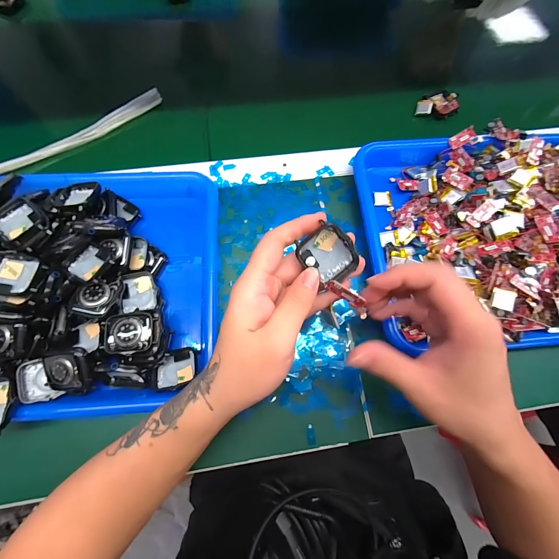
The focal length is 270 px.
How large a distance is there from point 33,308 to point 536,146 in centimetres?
55.1

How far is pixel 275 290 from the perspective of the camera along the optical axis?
196mm

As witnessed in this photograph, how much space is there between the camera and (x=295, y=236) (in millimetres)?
196

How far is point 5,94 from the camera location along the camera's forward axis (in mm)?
1571

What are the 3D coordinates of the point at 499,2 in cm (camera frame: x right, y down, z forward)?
(73.7, -92.8, 91.3)

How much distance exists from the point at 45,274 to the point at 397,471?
476mm

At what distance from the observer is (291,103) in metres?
0.500

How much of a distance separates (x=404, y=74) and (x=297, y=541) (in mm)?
1384

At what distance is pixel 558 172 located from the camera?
29.7 cm

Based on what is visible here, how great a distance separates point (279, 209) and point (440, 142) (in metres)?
0.212

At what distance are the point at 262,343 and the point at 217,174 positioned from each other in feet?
0.837

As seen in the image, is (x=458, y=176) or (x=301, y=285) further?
(x=458, y=176)

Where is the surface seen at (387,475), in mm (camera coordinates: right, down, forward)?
(142, 259, 360)

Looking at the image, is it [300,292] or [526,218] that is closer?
[300,292]

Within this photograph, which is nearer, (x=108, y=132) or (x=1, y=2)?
(x=108, y=132)

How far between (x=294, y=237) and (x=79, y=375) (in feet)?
0.732

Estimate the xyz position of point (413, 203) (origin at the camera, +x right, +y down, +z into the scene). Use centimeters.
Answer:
(16.0, -9.1, 32.5)

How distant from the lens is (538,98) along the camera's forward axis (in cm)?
98.2

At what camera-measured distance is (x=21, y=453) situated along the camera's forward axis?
0.911 feet

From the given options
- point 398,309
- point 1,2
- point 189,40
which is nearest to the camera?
point 398,309

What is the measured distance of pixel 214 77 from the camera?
2.993 ft

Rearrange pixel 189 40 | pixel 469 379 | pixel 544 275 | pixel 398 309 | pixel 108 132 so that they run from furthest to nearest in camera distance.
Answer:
pixel 189 40, pixel 108 132, pixel 544 275, pixel 398 309, pixel 469 379

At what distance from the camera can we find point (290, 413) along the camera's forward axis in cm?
27.0
